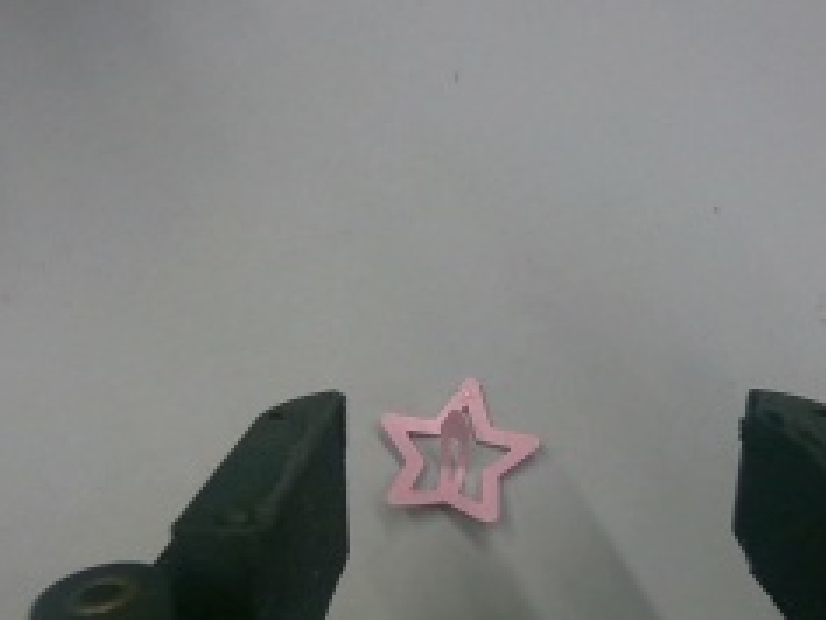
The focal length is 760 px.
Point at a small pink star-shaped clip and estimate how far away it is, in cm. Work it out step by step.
Location: (460, 429)
Edge pixels: (397, 450), (537, 450)
Size in pixels = 537 - 397 = 140 px
Actual size ≈ 2.5 cm
Distance = focal length * actual size / size in pixels = 760 * 2.5 / 140 = 13.6 cm
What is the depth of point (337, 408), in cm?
9.6
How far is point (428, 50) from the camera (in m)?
0.19
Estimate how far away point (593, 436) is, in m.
0.14
